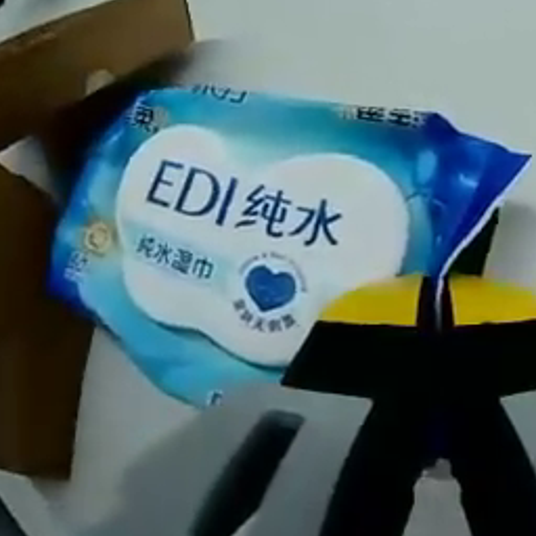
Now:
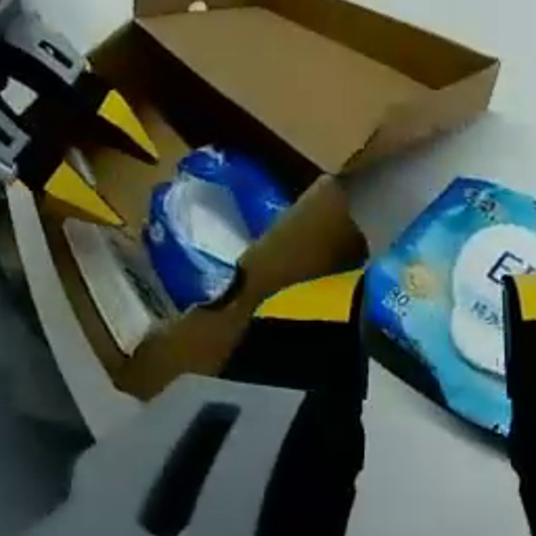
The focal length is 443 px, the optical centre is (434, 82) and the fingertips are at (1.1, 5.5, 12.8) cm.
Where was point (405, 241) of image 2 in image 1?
[78, 197]
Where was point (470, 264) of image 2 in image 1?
[129, 194]
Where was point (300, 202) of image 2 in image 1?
out of view
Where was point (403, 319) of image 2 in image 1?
[79, 286]
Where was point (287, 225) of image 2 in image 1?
out of view
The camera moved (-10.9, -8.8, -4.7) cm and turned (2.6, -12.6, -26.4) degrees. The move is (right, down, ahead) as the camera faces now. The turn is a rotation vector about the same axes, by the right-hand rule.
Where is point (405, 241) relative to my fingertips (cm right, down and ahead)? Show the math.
In image 1: (78, 197)
Lens distortion: too large to triangulate
Depth ≈ 21.8 cm
Right of the camera ≈ -1.5 cm
Down from the camera ≈ 8.3 cm
Offset = (right, down, depth) - fingertips = (-1.5, 8.3, 21.8) - (1.1, 5.5, 12.8) = (-2.6, 2.8, 9.0) cm
Would closing now pinch that exact spot? no
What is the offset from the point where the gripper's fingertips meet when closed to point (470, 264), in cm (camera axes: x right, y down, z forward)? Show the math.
In image 1: (129, 194)
Lens distortion: too large to triangulate
Depth ≈ 20.4 cm
Right of the camera ≈ 1.8 cm
Down from the camera ≈ 9.0 cm
Offset = (right, down, depth) - fingertips = (1.8, 9.0, 20.4) - (1.1, 5.5, 12.8) = (0.7, 3.5, 7.6) cm
Would closing now pinch that exact spot? no
